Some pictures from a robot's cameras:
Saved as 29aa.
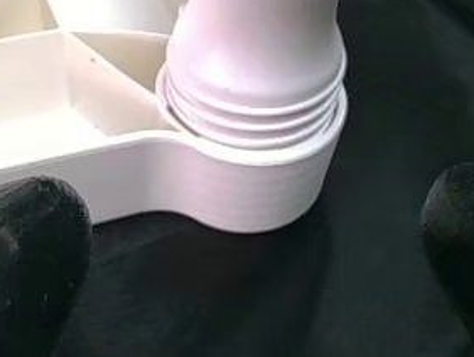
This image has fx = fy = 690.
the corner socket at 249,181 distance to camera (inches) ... 6.8
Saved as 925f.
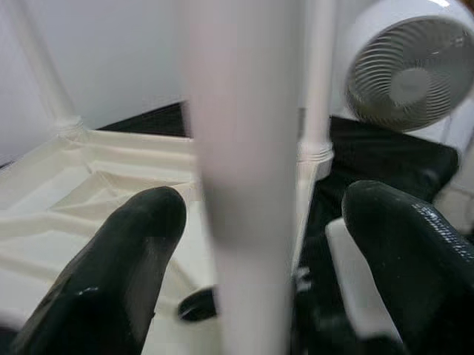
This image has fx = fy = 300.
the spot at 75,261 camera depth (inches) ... 2.5
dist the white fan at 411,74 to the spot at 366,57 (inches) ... 3.4
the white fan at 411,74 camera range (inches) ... 21.1
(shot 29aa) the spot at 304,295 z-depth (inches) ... 7.2
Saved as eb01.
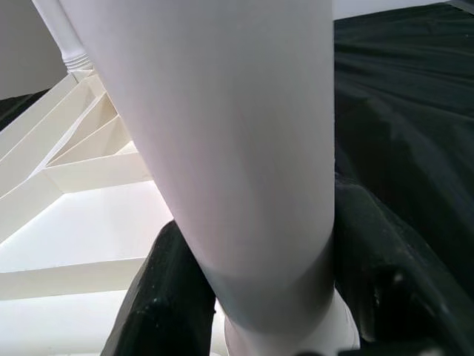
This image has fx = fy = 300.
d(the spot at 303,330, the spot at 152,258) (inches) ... 1.7
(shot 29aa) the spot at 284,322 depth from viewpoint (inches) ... 7.0
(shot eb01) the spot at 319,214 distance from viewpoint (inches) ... 2.3
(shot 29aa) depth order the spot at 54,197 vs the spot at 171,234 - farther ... spot at 171,234
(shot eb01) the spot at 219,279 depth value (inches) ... 2.5
